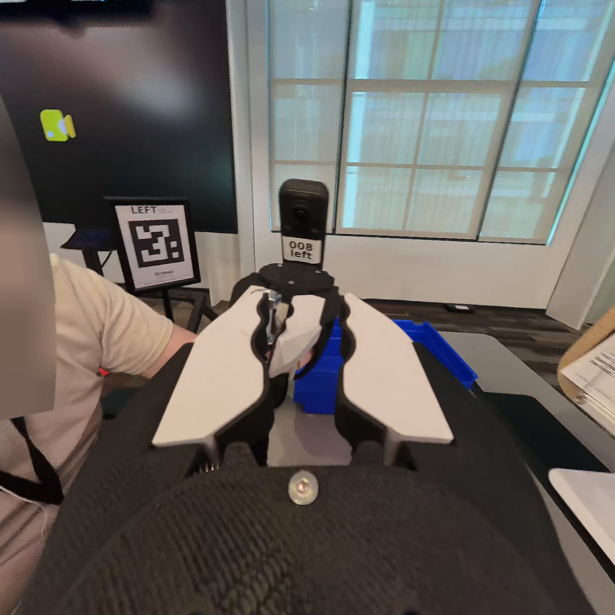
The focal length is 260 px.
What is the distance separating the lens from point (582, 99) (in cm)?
230.7

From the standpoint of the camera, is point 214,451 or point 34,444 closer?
point 214,451

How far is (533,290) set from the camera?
2.854 meters

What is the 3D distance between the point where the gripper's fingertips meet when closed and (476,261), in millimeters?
3255

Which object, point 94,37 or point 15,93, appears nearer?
point 94,37

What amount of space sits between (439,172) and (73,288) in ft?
10.165

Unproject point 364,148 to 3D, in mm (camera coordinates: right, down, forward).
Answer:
(578, -1598, 2592)

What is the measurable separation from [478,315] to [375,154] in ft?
6.675

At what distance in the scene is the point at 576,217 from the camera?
2.580 m

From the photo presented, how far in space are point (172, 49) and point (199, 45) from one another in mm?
126

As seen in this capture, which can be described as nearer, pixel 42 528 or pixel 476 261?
pixel 42 528

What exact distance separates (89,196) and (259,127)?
173.8 cm

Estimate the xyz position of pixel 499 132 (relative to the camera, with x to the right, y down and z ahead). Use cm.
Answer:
(182.1, -165.7, 244.6)

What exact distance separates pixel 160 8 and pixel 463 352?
1.795 meters

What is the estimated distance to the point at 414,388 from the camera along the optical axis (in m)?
0.076

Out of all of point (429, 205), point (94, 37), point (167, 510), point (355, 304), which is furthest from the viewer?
point (429, 205)

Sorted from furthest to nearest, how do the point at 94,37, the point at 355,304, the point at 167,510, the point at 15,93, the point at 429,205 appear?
the point at 429,205
the point at 15,93
the point at 94,37
the point at 355,304
the point at 167,510

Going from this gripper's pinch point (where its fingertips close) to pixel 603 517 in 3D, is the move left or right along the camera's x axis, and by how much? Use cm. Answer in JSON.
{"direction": "right", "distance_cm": 36.4}

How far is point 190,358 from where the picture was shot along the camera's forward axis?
0.086m

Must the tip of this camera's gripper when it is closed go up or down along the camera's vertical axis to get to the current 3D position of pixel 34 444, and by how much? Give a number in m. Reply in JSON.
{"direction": "down", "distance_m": 0.176}

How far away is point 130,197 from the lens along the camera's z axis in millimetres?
784

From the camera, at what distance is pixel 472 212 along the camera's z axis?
270.8cm

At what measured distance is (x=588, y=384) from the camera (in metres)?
0.317

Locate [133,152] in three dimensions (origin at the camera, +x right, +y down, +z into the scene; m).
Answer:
(-0.905, -0.805, 1.341)

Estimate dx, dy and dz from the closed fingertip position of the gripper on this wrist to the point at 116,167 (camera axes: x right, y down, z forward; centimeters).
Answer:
(-101.9, -74.1, 123.3)

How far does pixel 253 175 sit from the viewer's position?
8.795 feet

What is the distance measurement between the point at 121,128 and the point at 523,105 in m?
3.237
